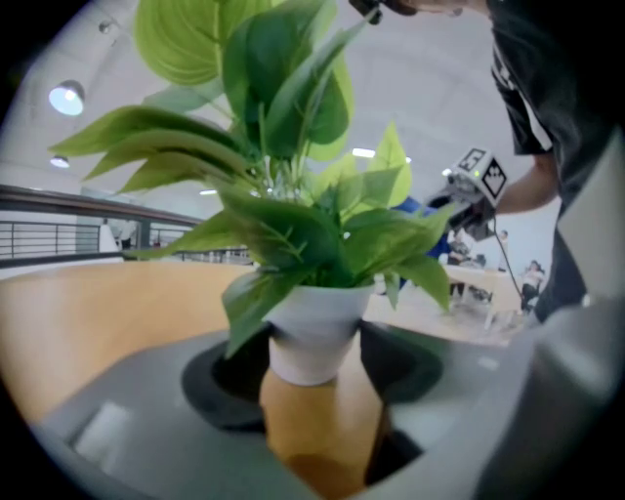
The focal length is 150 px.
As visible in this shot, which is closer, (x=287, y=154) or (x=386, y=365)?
(x=386, y=365)

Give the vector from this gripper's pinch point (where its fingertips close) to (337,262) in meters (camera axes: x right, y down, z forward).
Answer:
(0.008, -0.046, -0.015)

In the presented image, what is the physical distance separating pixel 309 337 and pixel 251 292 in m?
0.054

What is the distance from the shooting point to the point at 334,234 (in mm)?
83

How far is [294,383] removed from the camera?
0.106 m

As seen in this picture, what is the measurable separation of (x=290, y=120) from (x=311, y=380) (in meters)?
0.188

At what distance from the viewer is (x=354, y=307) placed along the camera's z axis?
0.298 ft

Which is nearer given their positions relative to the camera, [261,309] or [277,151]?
[261,309]

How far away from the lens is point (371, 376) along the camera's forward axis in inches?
2.69

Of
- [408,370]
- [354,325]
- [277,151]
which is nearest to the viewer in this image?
[408,370]

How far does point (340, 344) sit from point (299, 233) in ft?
0.282

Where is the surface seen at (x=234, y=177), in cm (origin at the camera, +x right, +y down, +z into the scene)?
(-4.0, -3.8, 6.5)

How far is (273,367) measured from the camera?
0.114m

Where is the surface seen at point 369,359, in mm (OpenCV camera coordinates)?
(33, 66, 73)

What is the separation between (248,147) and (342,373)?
20.6 cm

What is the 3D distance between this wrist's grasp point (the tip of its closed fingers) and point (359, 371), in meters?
0.095

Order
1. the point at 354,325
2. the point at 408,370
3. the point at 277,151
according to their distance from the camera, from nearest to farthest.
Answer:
the point at 408,370 → the point at 277,151 → the point at 354,325

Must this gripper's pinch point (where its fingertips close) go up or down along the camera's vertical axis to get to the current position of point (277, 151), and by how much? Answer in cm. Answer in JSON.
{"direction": "up", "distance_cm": 11.2}

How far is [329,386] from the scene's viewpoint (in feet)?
0.358

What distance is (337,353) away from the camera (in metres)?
0.101

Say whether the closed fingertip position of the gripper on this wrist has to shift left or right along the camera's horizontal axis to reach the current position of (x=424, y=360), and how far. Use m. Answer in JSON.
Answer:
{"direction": "right", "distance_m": 0.031}

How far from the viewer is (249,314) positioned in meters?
0.046

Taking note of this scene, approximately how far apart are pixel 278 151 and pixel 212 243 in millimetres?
64

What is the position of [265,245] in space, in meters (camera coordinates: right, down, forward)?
(-0.029, -0.003, 0.084)

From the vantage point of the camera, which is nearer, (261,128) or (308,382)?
(261,128)

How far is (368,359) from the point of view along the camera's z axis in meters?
0.074

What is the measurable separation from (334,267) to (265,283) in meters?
0.049
